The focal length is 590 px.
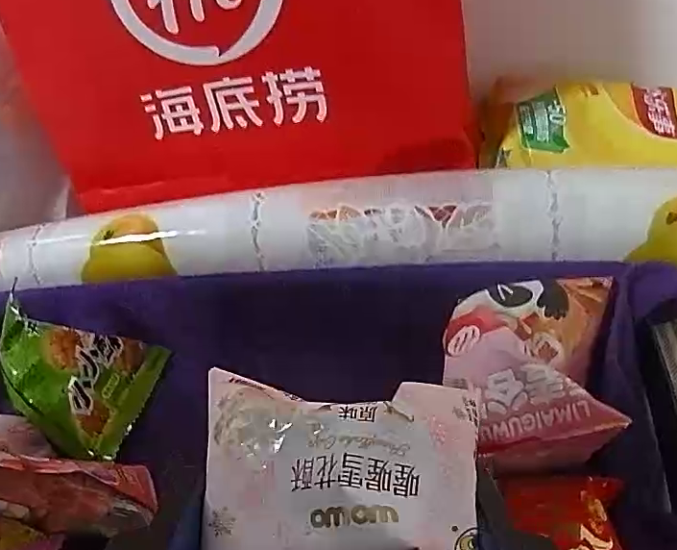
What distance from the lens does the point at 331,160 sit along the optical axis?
28.0 centimetres

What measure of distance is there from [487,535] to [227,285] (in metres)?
0.183

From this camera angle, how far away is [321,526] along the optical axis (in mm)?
91

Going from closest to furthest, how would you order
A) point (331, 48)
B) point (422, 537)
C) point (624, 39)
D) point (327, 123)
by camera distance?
point (422, 537) < point (331, 48) < point (327, 123) < point (624, 39)

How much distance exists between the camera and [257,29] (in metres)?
0.242

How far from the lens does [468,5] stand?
32.7cm

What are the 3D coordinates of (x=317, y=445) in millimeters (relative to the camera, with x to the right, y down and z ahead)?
(-4, 29, 99)

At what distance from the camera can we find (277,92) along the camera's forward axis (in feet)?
0.862

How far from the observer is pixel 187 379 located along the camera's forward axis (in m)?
0.254

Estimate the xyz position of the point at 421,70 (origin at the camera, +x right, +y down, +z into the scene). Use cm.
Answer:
(3.6, -9.0, 24.7)

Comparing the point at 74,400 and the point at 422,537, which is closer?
the point at 422,537

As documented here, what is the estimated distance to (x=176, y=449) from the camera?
225 millimetres

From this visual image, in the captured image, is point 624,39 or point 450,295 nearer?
point 450,295

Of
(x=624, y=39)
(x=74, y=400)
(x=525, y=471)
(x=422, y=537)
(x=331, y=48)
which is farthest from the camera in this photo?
(x=624, y=39)

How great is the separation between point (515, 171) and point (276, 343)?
4.92 inches

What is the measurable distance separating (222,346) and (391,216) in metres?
0.094

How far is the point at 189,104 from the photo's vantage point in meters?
0.274

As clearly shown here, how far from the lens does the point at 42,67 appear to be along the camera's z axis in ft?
0.875

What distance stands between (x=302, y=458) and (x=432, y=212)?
5.96 inches

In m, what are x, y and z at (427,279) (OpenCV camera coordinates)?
(0.035, 0.002, 0.234)

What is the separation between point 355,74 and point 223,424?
18.7 cm

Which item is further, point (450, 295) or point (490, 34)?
point (490, 34)

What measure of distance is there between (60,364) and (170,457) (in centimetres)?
5.9
